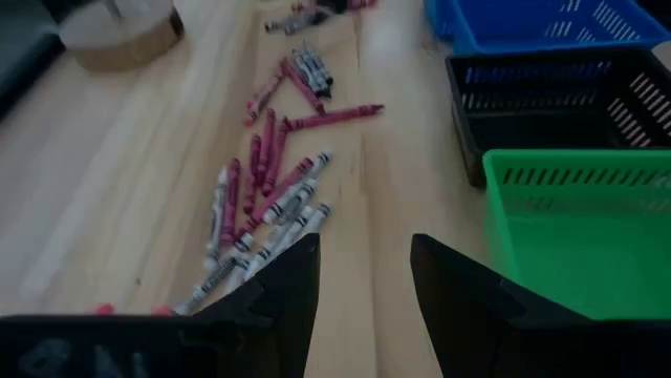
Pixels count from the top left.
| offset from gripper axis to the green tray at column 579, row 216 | 15.9 cm to the right, 4.2 cm down |
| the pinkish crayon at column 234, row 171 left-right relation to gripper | Left |
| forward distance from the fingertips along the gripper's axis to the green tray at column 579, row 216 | 12.0 cm |
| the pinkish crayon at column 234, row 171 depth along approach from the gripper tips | 17.6 cm |
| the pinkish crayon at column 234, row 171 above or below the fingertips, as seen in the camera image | Above |
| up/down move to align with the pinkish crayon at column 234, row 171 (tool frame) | 2.6 cm down |
